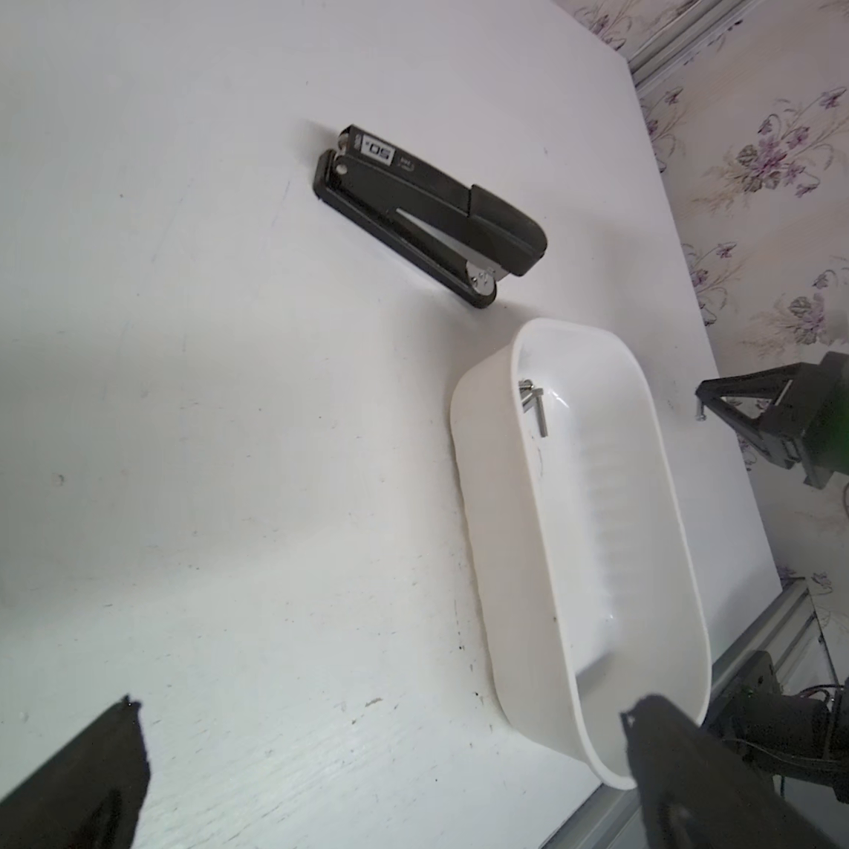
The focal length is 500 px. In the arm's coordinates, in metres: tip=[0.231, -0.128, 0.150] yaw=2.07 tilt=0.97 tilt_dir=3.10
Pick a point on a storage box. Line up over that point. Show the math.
Storage box: pixel (466, 477)
Spot straight below the gripper: (182, 665)
Gap right in the picture ≈ 0.153 m
Gap up in the picture ≈ 0.094 m
Picture right, in the arm's axes = (cos(yaw), sin(yaw)) = (cos(2.07), sin(2.07)) = (-0.479, 0.878)
Picture up, in the arm's axes = (-sin(yaw), cos(yaw)) = (-0.878, -0.479)
Move = gap right × picture right + gap up × picture up = 0.153 × (-0.479, 0.878) + 0.094 × (-0.878, -0.479) = (-0.156, 0.089) m
Goal = tip + move = (0.231, -0.128) + (-0.156, 0.089) = (0.075, -0.039) m
Distance to move = √((-0.156)² + 0.089²) = 0.180 m
Lined up already (within 0.02 m)? 0.180 ≥ 0.02, so no
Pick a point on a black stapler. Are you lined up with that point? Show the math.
Black stapler: pixel (429, 215)
Spot straight below the gripper: (182, 665)
Gap right in the picture ≈ 0.107 m
Gap up in the picture ≈ 0.241 m
Picture right, in the arm's axes = (cos(yaw), sin(yaw)) = (cos(2.07), sin(2.07)) = (-0.479, 0.878)
Picture up, in the arm's axes = (-sin(yaw), cos(yaw)) = (-0.878, -0.479)
Move = gap right × picture right + gap up × picture up = 0.107 × (-0.479, 0.878) + 0.241 × (-0.878, -0.479) = (-0.263, -0.021) m
Goal = tip + move = (0.231, -0.128) + (-0.263, -0.021) = (-0.032, -0.149) m
Distance to move = √((-0.263)² + (-0.021)²) = 0.264 m
Lined up (within 0.02 m)? 0.264 ≥ 0.02, so no
